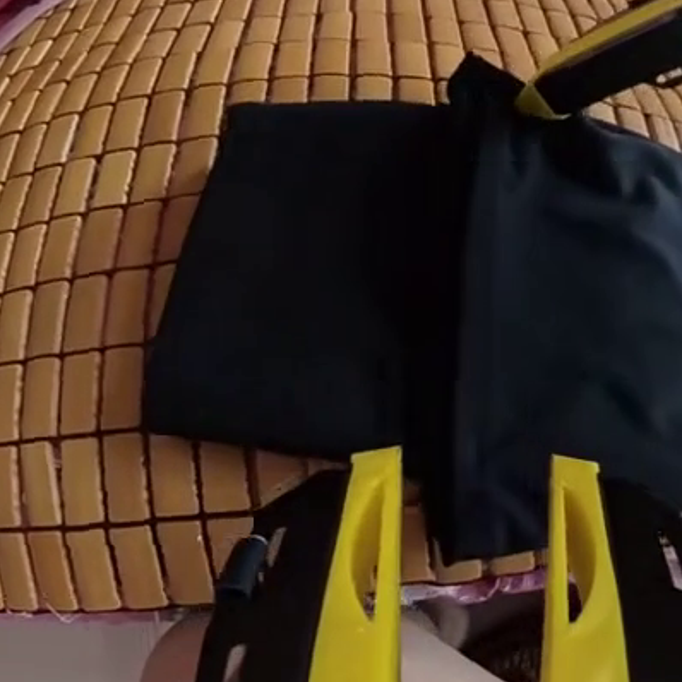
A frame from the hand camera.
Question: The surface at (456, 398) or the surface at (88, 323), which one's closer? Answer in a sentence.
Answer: The surface at (456, 398) is closer.

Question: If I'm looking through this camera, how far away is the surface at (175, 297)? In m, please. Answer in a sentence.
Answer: It's roughly 0.202m from the lens.

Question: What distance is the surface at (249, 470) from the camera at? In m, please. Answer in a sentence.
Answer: It's about 0.198m away.

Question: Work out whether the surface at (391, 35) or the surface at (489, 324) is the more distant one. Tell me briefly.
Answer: The surface at (391, 35), I'd say.

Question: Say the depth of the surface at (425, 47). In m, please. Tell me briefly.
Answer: Maybe 0.285m.

